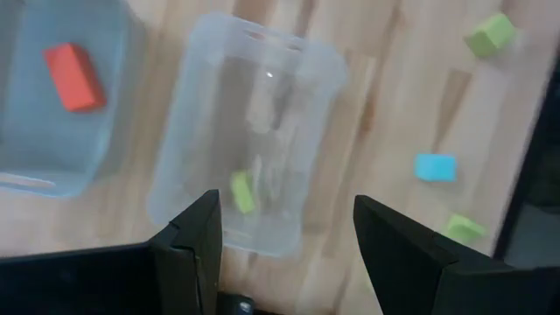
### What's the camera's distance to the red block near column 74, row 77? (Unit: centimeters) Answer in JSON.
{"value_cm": 27.5}

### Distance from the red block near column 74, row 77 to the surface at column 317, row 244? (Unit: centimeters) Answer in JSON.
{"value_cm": 31.4}

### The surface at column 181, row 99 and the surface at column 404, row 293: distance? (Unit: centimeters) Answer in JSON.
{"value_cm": 29.2}

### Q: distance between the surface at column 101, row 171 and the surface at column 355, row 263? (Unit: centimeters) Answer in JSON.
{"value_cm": 31.7}

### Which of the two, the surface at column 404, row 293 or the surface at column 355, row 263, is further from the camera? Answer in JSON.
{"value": "surface at column 355, row 263"}

